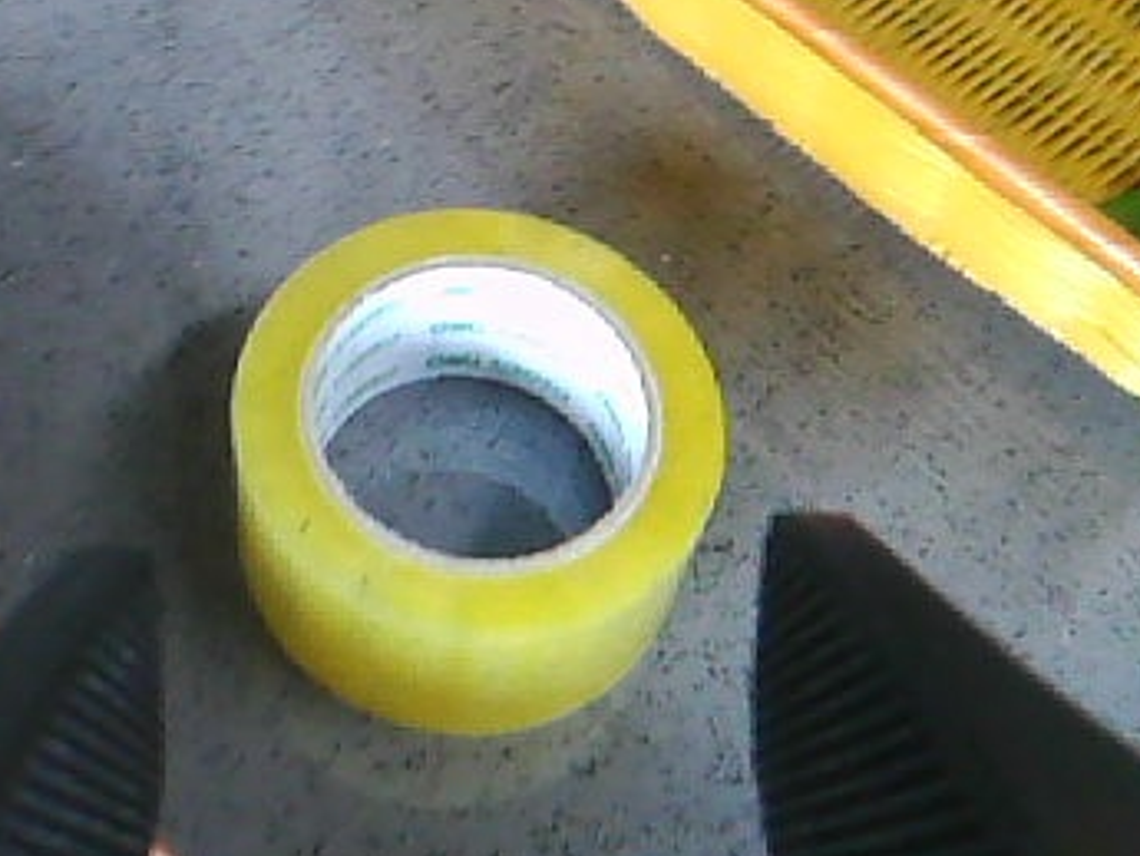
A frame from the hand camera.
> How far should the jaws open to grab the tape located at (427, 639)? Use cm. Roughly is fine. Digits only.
11
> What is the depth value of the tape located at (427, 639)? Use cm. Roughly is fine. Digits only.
34
